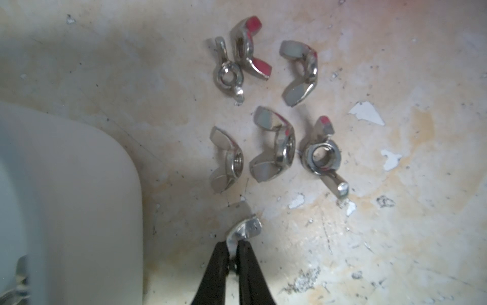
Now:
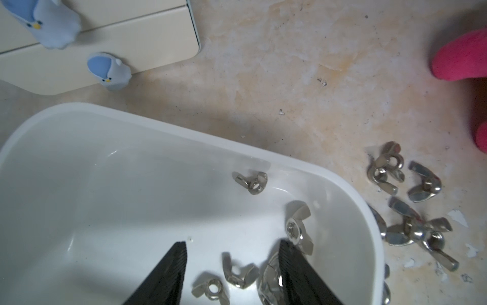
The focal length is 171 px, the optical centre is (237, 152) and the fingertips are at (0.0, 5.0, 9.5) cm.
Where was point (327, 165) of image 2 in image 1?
[153, 85]
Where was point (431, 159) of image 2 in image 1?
[318, 29]
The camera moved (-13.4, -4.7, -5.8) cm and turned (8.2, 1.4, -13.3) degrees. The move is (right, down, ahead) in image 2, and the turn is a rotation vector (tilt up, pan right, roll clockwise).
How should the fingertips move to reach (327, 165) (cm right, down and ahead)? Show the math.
Match in image 1: (153, 85)
Lens distortion: small
Without the rotation = (153, 85) rotated by (-8.2, -1.4, 13.3) degrees = (167, 94)
Disparity in x = 167 − 327 = -160 px
Pixels from centre = 167 − 237 = -70 px
Depth = (focal length × move right − pixels from centre × move ahead) ÷ disparity = (171 × (-13.4) − (-70) × (-5.8)) ÷ (-160) = (-2291.4 − 406) ÷ (-160) = -2697.4 ÷ (-160) = 16.9 cm
Right of the camera = (x − centre x) × depth ÷ focal length = (327 − 237) × 16.9 ÷ 171 = 8.9 cm
Down from the camera = (y − centre y) × depth ÷ focal length = (165 − 152) × 16.9 ÷ 171 = 1.3 cm
Offset = (right, down, depth) − fingertips = (8.9, 1.3, 16.9) − (0.0, 5.0, 9.5) = (8.9, -3.7, 7.4) cm
Between the fingers? no
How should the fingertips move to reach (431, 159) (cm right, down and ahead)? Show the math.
Match in image 1: (318, 29)
Lens distortion: small
Without the rotation = (318, 29) rotated by (-8.2, -1.4, 13.3) degrees = (328, 83)
Disparity in x = 328 − 431 = -103 px
Pixels from centre = 328 − 237 = 91 px
Depth = (focal length × move right − pixels from centre × move ahead) ÷ disparity = (171 × (-13.4) − 91 × (-5.8)) ÷ (-103) = (-2291.4 − (-527.8)) ÷ (-103) = -1763.6 ÷ (-103) = 17.1 cm
Right of the camera ≈ 19.6 cm
Down from the camera ≈ 0.6 cm
Offset = (right, down, depth) − fingertips = (19.6, 0.6, 17.1) − (0.0, 5.0, 9.5) = (19.6, -4.4, 7.6) cm
Between the fingers? no
